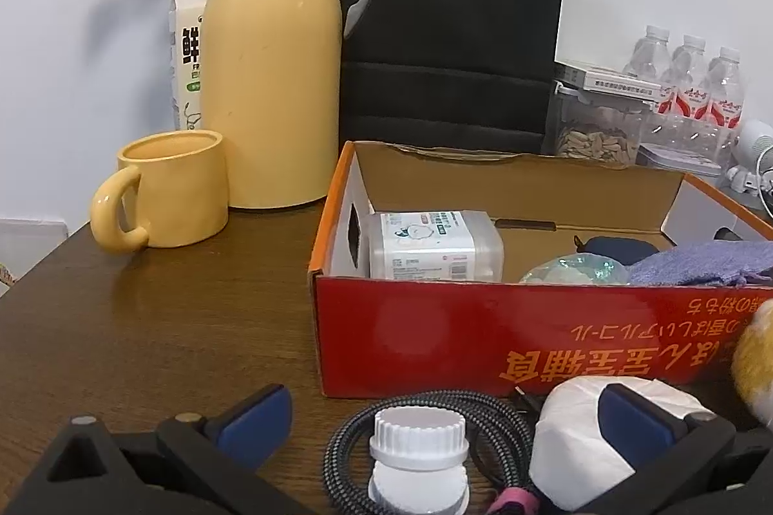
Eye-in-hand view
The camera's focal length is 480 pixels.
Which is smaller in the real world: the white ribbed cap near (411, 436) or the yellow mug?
The white ribbed cap.

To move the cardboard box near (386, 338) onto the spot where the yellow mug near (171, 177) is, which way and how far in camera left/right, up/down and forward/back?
Left by 7.1 inches, up by 3.9 inches, forward by 4.3 inches.

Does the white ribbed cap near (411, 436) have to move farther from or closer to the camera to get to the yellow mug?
Farther.

